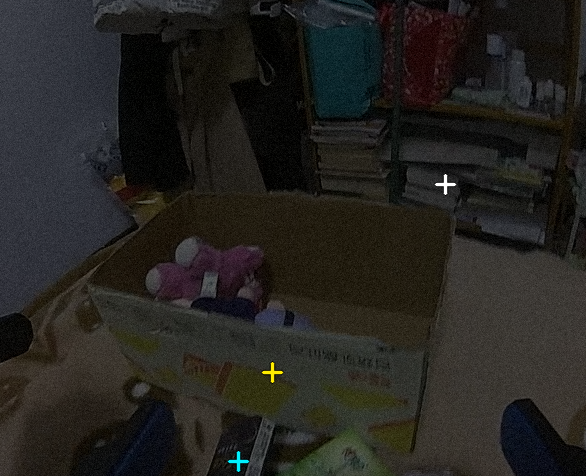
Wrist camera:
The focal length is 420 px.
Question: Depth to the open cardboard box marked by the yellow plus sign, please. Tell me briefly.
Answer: 0.247 m from the camera.

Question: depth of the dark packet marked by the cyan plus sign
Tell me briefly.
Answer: It's 0.234 m away.

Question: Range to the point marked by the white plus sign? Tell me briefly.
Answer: Somewhere near 1.062 m.

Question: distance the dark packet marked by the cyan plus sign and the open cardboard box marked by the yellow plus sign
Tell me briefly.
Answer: Approximately 0.062 m.

